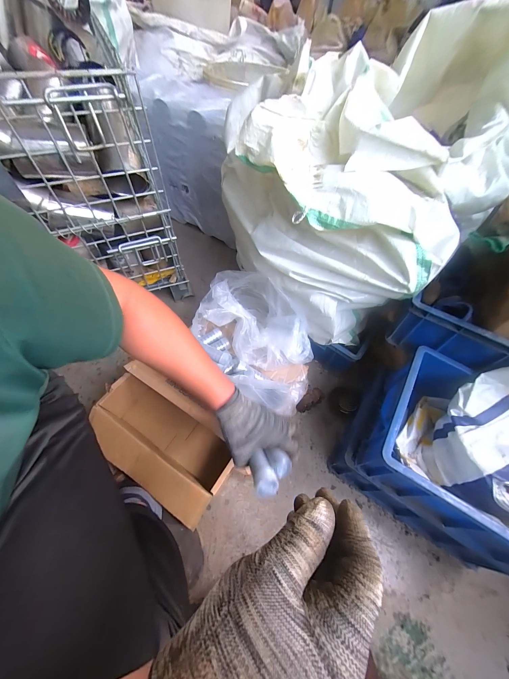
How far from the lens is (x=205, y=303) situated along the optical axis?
639 mm

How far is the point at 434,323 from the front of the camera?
51.8 cm

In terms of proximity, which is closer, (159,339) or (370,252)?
(159,339)

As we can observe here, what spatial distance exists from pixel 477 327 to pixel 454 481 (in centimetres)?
30.2

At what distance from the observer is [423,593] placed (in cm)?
55.2

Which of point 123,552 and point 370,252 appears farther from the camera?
point 370,252

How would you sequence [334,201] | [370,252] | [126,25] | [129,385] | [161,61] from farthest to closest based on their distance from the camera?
[161,61] → [126,25] → [129,385] → [370,252] → [334,201]

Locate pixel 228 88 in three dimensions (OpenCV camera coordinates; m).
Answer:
(-0.090, -0.887, 0.871)

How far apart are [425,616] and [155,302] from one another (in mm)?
856

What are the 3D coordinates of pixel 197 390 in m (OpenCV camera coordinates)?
(-0.093, 0.082, 0.401)

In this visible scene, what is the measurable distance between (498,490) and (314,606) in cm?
50.5

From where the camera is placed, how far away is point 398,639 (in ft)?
1.680

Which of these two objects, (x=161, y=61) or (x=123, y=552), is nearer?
(x=123, y=552)

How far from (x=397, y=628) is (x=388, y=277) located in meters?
0.736

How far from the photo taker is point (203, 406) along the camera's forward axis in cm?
61.0

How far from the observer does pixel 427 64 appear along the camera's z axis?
48.8 centimetres

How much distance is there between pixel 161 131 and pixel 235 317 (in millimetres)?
789

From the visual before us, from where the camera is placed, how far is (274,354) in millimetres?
658

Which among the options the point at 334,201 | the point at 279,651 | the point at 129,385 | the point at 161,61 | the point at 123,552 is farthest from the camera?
the point at 161,61

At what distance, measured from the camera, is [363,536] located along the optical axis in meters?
0.165

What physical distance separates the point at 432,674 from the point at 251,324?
814 mm

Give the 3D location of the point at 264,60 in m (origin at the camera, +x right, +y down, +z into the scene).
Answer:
(0.048, -1.347, 1.186)

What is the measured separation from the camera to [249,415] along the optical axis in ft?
1.341
